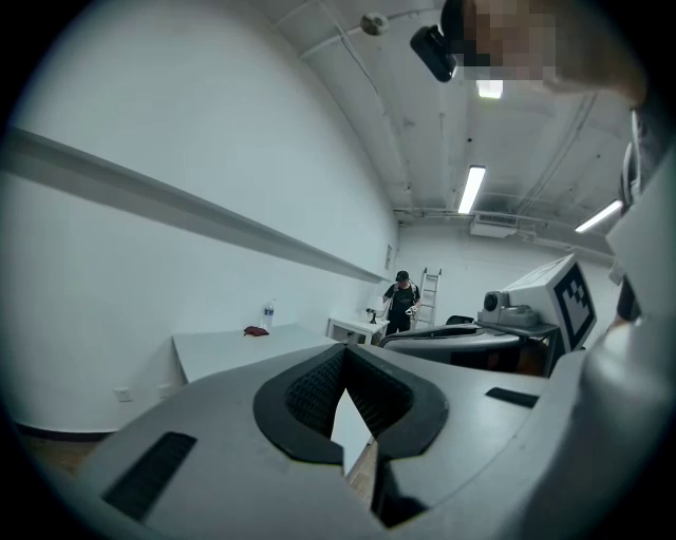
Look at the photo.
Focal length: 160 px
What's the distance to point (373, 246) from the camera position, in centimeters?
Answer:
217.1 cm
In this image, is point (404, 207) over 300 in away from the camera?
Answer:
Nope
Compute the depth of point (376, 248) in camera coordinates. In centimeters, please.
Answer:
230.1 cm
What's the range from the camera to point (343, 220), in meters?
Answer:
1.439 m
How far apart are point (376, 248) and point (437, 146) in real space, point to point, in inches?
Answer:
63.1 in
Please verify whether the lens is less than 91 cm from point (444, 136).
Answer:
Nope
